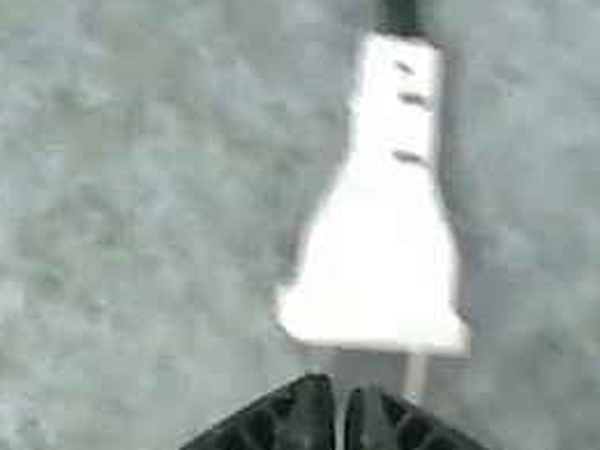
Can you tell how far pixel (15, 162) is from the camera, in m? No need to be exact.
Roughly 0.15 meters from the viewpoint.
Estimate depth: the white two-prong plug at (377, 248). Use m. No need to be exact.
I'd estimate 0.15 meters.
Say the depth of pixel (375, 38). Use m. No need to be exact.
Around 0.15 meters.
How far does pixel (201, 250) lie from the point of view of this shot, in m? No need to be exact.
About 0.15 meters from the camera.
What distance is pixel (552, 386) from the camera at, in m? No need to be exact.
The camera is 0.16 meters from pixel (552, 386).
